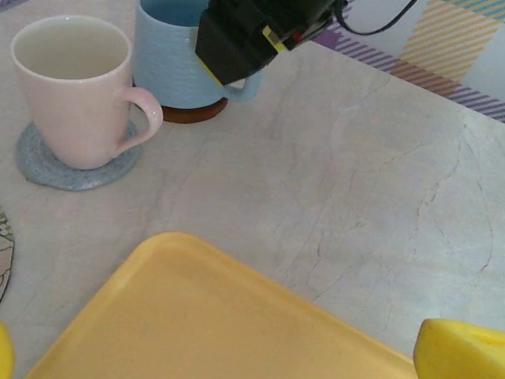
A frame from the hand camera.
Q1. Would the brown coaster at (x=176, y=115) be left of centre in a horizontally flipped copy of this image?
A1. no

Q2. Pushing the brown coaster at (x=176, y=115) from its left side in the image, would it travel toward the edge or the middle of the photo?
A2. the middle

